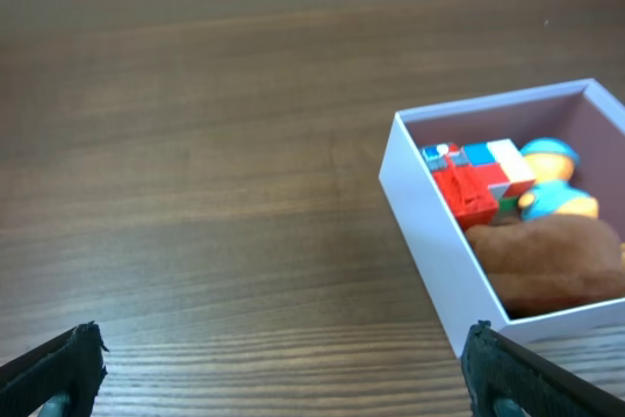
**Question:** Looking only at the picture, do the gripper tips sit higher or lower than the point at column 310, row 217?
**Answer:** Lower

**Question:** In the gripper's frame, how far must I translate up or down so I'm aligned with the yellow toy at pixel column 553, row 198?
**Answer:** Down: 64 mm

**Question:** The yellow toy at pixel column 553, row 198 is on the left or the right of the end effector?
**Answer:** Right

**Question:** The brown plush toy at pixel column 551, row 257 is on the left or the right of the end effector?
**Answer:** Right

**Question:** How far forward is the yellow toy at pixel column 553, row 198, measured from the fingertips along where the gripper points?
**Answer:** 233 mm

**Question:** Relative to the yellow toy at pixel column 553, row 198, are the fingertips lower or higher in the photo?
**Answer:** Lower

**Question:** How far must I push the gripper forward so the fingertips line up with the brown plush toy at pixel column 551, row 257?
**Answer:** 147 mm

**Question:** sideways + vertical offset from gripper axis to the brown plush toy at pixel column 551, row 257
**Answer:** Right: 185 mm, down: 70 mm

